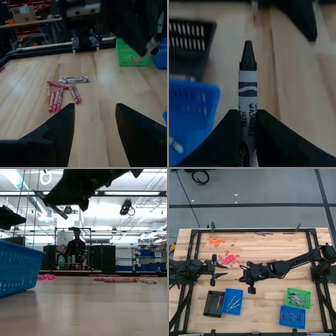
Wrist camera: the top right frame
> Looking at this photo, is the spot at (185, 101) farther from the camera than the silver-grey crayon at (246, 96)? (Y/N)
Y
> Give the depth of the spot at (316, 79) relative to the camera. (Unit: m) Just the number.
0.335
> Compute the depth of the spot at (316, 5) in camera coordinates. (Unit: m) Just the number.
0.438
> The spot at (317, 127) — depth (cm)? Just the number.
29.1
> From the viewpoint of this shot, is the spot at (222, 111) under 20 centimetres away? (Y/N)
N
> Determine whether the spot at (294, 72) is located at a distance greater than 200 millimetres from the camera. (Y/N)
Y
